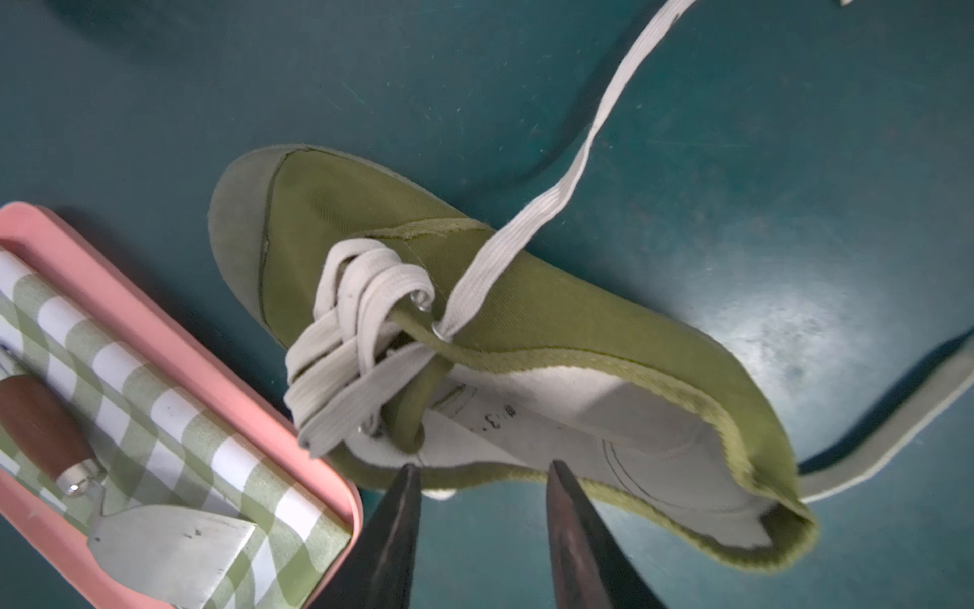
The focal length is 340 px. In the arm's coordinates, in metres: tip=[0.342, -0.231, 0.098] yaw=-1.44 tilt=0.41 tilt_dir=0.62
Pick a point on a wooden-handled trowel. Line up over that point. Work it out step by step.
Wooden-handled trowel: pixel (158, 543)
Going straight down, the gripper lands at: (516, 378)
Gap right in the picture ≈ -0.221 m
Gap up in the picture ≈ -0.106 m
Picture right, in the arm's axes = (cos(yaw), sin(yaw)) = (cos(-1.44), sin(-1.44)) = (0.130, -0.991)
Picture up, in the arm's axes = (-sin(yaw), cos(yaw)) = (0.991, 0.130)
Move = gap right * picture right + gap up * picture up = -0.221 * (0.130, -0.991) + (-0.106) * (0.991, 0.130) = (-0.134, 0.205) m
New position = tip + move = (0.342, -0.231) + (-0.134, 0.205) = (0.208, -0.026) m
Distance to move = sqrt((-0.134)^2 + 0.205^2) = 0.245 m
Already lined up (within 0.02 m)? 0.245 >= 0.02, so no
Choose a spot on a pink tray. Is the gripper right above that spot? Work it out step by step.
Pink tray: pixel (105, 285)
Going straight down, the gripper lands at: (516, 378)
Gap right in the picture ≈ -0.256 m
Gap up in the picture ≈ 0.044 m
Picture right, in the arm's axes = (cos(yaw), sin(yaw)) = (cos(-1.44), sin(-1.44)) = (0.130, -0.991)
Picture up, in the arm's axes = (-sin(yaw), cos(yaw)) = (0.991, 0.130)
Move = gap right * picture right + gap up * picture up = -0.256 * (0.130, -0.991) + 0.044 * (0.991, 0.130) = (0.010, 0.259) m
New position = tip + move = (0.342, -0.231) + (0.010, 0.259) = (0.352, 0.028) m
Distance to move = sqrt(0.010^2 + 0.259^2) = 0.259 m
Lined up (within 0.02 m)? 0.259 >= 0.02, so no
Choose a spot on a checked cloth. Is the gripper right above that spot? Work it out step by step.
Checked cloth: pixel (158, 421)
Going straight down, the gripper lands at: (516, 378)
Gap right in the picture ≈ -0.217 m
Gap up in the picture ≈ -0.034 m
Picture right, in the arm's axes = (cos(yaw), sin(yaw)) = (cos(-1.44), sin(-1.44)) = (0.130, -0.991)
Picture up, in the arm's axes = (-sin(yaw), cos(yaw)) = (0.991, 0.130)
Move = gap right * picture right + gap up * picture up = -0.217 * (0.130, -0.991) + (-0.034) * (0.991, 0.130) = (-0.062, 0.211) m
New position = tip + move = (0.342, -0.231) + (-0.062, 0.211) = (0.280, -0.020) m
Distance to move = sqrt((-0.062)^2 + 0.211^2) = 0.220 m
Lined up (within 0.02 m)? 0.220 >= 0.02, so no
